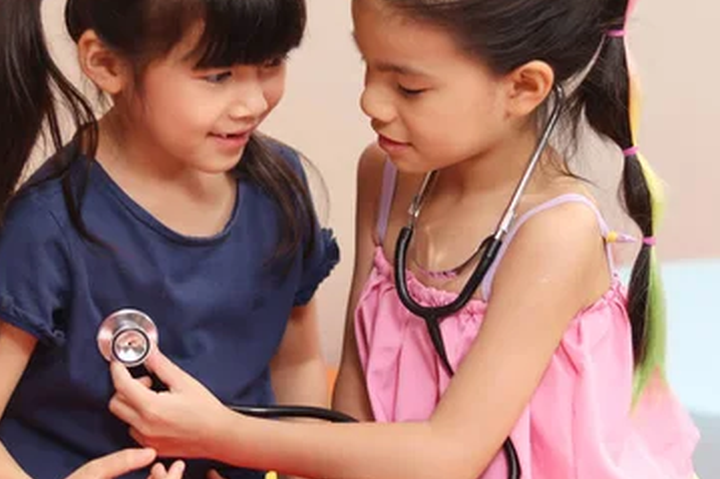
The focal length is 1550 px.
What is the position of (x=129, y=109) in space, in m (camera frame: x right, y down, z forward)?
(-0.18, -0.10, 1.22)

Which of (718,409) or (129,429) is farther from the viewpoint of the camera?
(718,409)

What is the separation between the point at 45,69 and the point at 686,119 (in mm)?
1958

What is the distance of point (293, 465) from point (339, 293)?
1456 millimetres

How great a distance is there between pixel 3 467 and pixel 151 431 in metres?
0.11

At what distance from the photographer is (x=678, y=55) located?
9.57 ft

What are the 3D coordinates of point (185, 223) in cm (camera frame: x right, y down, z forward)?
(-14, -1, 125)

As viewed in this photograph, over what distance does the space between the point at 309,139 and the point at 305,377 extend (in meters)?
1.20

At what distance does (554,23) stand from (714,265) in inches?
49.6

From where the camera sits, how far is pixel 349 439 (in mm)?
1157

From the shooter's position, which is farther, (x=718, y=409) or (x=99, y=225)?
(x=718, y=409)

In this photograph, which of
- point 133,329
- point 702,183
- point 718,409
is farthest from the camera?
point 702,183

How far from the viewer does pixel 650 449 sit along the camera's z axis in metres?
1.30

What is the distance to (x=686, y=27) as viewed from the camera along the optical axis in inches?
115

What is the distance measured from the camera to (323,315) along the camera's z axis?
2600 mm

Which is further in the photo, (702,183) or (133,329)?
(702,183)

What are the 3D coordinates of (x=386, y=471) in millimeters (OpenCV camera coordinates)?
(19, 171, 1149)

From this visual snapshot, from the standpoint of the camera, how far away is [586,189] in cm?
124

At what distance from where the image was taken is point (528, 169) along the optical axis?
1.23 metres

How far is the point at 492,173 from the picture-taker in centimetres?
126

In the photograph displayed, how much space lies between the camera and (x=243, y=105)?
117cm

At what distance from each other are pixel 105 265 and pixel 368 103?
0.24 metres

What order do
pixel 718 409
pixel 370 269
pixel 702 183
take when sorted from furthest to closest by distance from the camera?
pixel 702 183, pixel 718 409, pixel 370 269
